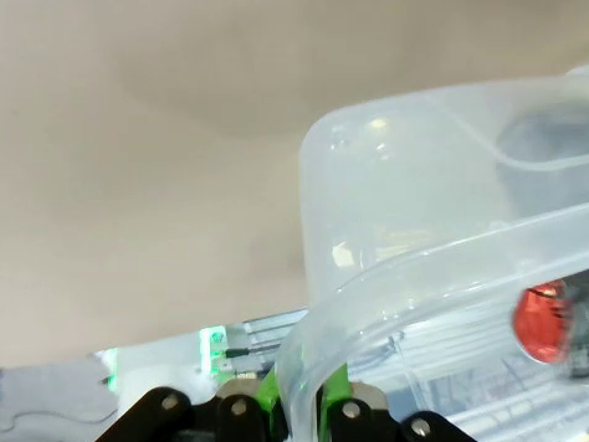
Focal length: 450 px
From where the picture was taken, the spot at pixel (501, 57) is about 29.7 centimeters away.
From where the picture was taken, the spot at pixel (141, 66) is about 27.0 centimeters away.
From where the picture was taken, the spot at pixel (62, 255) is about 35.3 centimeters away.
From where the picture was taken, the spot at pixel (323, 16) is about 26.8 centimeters away.
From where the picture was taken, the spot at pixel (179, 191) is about 33.4 centimeters away.
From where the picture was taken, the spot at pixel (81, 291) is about 38.1 centimeters away.
